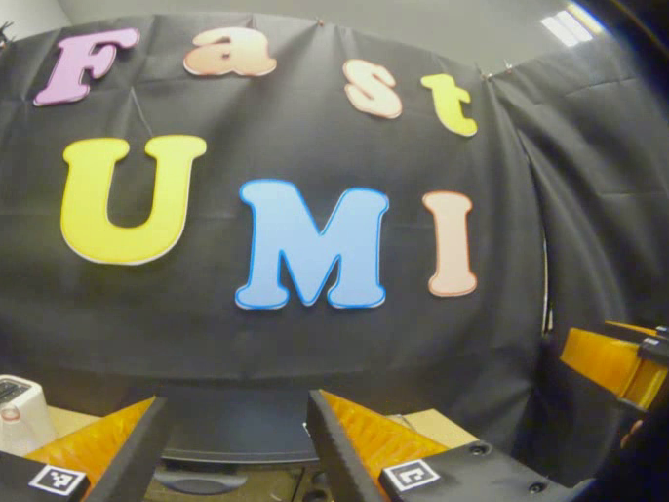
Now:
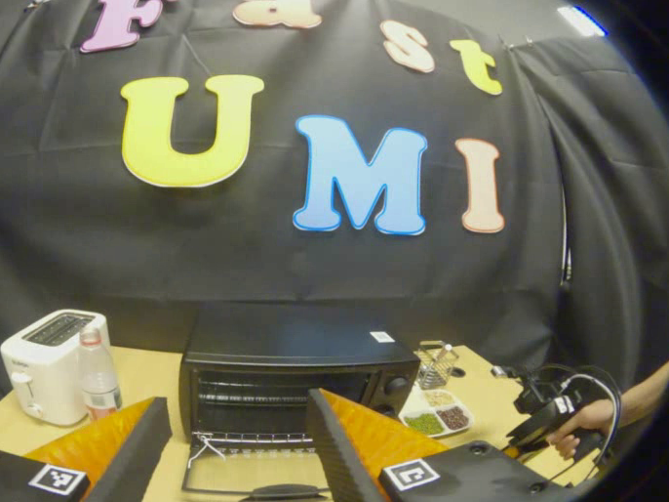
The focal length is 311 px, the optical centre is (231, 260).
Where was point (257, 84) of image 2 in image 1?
[199, 146]
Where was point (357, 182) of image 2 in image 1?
[307, 253]
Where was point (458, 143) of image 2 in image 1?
[426, 198]
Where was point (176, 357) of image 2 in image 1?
hidden
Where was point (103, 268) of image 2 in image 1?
[46, 337]
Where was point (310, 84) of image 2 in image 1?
[259, 142]
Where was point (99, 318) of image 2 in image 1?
[36, 388]
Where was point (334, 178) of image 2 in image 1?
[281, 251]
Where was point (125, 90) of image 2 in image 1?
[67, 152]
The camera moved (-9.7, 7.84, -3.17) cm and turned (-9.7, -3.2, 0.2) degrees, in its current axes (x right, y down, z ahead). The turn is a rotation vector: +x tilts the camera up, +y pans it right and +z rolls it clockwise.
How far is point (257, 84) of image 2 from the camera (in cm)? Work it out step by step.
Same point in image 1: (199, 146)
Lens distortion: too large to triangulate
Depth ~ 63.7 cm
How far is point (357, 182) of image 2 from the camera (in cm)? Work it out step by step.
Same point in image 1: (307, 253)
Lens distortion: too large to triangulate
Depth ~ 67.1 cm
